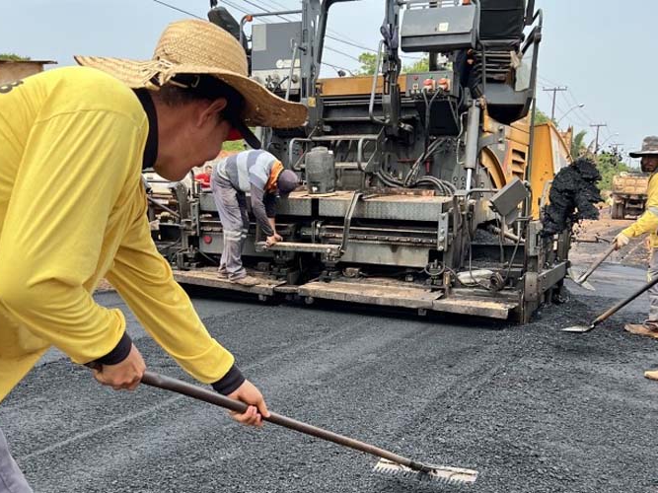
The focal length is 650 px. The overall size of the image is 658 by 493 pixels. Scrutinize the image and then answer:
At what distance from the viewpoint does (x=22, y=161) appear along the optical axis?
115 centimetres

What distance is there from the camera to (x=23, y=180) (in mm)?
1103

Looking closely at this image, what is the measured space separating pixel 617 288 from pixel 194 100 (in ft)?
26.3

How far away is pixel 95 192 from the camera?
113cm

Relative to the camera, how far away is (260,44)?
709cm

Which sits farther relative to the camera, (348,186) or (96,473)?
(348,186)

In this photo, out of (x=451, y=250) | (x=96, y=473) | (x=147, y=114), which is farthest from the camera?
(x=451, y=250)

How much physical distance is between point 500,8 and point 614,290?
3.92m

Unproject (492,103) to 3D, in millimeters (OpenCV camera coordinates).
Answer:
(1634, -1434, 6526)

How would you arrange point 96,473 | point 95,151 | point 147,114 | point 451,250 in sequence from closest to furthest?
point 95,151, point 147,114, point 96,473, point 451,250

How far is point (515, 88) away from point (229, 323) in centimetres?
376

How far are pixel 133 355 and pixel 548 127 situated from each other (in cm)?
856

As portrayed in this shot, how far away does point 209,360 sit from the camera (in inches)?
71.2

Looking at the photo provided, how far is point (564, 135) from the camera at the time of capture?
11025mm

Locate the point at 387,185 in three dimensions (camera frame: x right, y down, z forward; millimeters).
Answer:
(586, -612, 6560)

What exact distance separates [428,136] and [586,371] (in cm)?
305

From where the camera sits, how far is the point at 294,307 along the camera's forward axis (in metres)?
5.95

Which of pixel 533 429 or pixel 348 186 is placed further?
pixel 348 186

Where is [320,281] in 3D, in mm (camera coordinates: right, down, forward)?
(-83, 324, 5992)

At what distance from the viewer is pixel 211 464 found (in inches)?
106

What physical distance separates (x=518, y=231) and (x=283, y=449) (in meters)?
3.62

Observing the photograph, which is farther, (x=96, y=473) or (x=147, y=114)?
(x=96, y=473)

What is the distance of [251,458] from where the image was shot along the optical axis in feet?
9.05
